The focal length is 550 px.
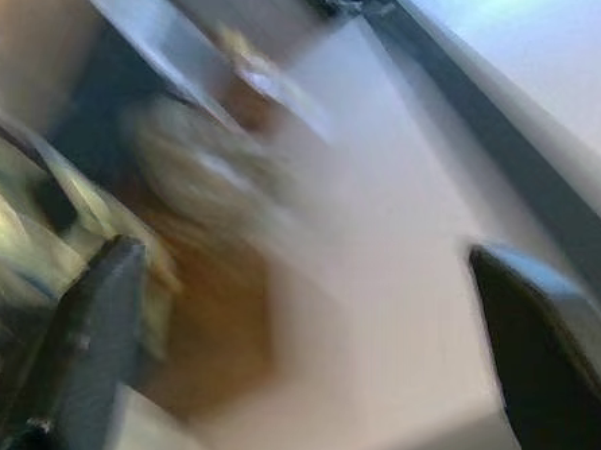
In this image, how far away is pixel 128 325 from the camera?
102mm

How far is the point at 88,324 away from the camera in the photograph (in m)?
0.08

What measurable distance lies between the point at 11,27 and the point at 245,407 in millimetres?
692

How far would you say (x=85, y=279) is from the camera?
9.2cm

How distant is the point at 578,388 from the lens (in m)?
0.08

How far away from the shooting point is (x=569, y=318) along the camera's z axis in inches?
3.26

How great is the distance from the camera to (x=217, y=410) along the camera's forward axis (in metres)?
0.85

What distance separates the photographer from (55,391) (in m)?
0.07

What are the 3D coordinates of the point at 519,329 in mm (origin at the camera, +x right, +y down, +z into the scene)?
(36, 17, 97)

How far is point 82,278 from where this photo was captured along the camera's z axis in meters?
0.09

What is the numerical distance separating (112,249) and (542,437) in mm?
80

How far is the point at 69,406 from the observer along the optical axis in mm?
70

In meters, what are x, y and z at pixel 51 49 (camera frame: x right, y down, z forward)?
(-0.419, -0.295, 0.883)

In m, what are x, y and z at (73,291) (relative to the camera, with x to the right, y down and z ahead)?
(-0.036, 0.011, 0.087)
